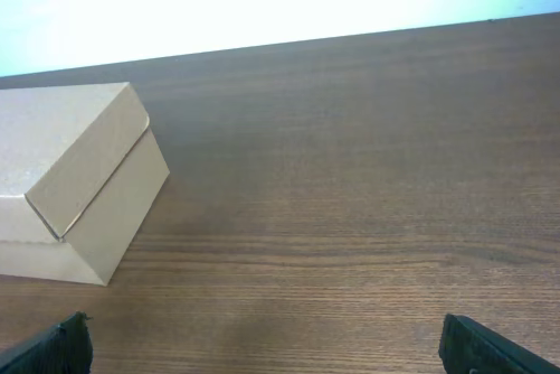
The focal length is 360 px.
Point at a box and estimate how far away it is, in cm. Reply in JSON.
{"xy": [43, 169], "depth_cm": 22.3}
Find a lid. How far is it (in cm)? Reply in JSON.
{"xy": [22, 149], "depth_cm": 24.5}
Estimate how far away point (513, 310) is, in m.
0.220
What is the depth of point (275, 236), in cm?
29.0
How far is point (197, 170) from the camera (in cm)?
36.6
